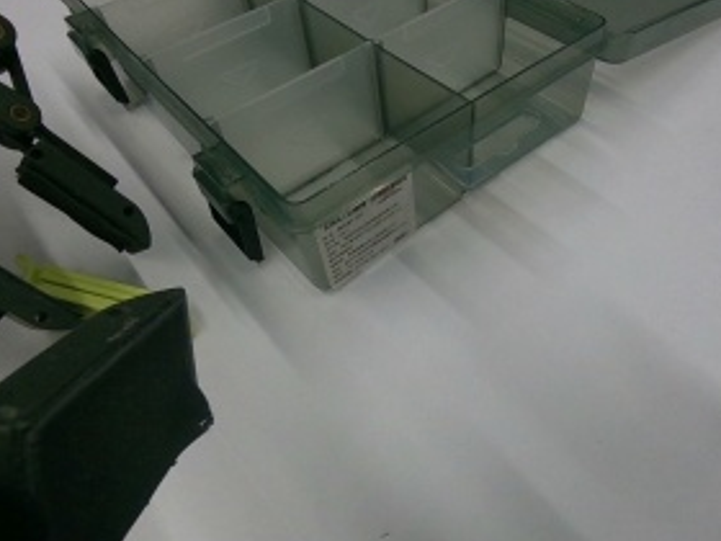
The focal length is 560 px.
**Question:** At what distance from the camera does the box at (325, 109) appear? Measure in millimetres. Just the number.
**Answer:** 194

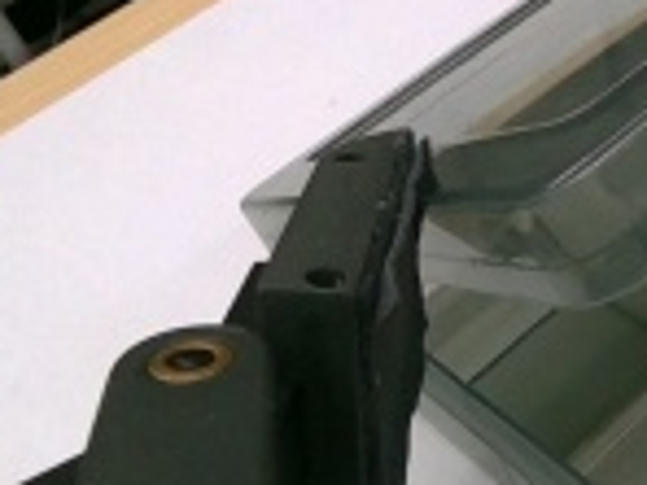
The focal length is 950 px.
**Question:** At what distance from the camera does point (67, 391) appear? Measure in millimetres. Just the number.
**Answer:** 257

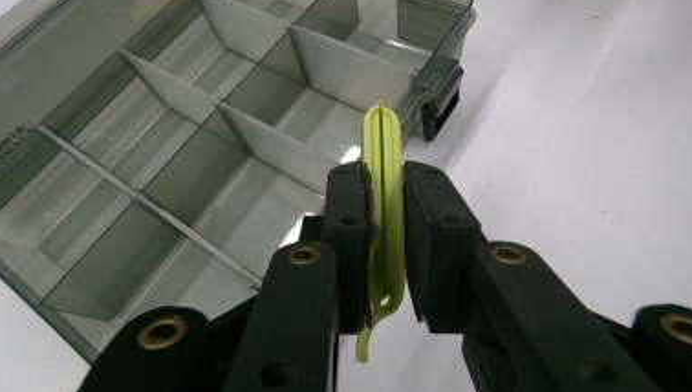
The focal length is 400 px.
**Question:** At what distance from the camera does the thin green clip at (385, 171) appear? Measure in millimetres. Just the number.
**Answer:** 94

